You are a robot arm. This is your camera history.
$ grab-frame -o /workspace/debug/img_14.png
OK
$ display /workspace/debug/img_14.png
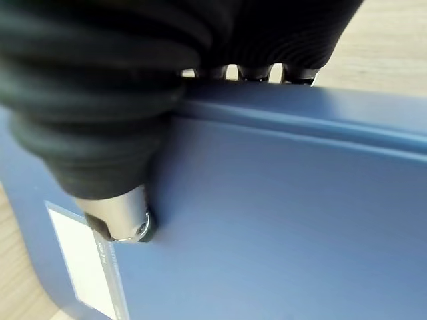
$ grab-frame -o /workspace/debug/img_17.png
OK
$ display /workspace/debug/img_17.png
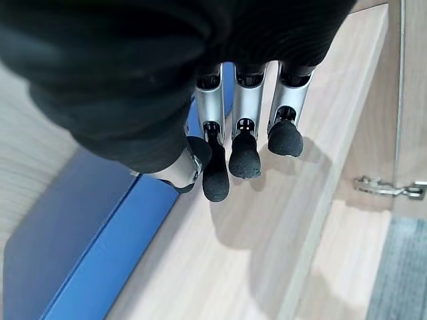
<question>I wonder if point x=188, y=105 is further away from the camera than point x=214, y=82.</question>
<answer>No.</answer>
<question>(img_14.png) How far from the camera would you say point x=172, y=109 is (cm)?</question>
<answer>7.0 cm.</answer>
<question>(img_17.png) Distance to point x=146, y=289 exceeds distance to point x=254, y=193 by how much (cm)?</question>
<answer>4.1 cm.</answer>
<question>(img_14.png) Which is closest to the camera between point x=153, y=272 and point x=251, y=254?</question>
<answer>Point x=251, y=254.</answer>
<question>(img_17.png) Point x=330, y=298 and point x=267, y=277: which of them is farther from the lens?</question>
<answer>Point x=330, y=298.</answer>
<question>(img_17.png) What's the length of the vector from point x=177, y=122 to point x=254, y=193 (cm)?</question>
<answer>11.0 cm.</answer>
